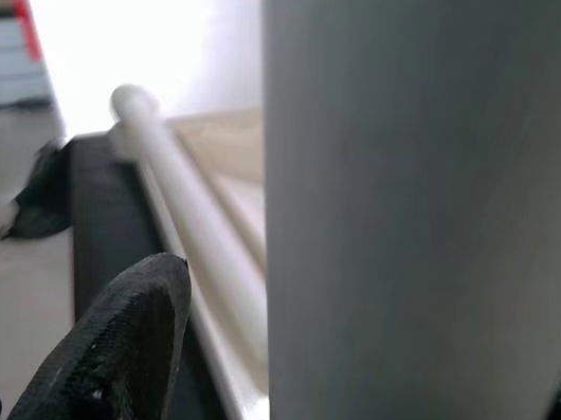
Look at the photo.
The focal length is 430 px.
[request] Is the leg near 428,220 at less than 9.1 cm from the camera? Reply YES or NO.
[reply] YES
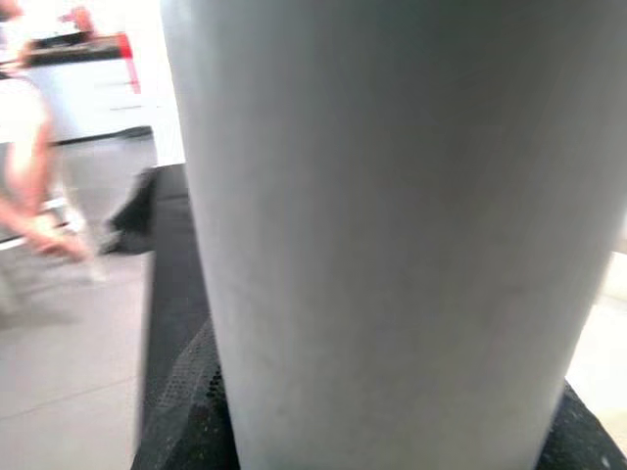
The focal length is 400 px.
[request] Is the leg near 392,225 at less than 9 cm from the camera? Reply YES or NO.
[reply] YES
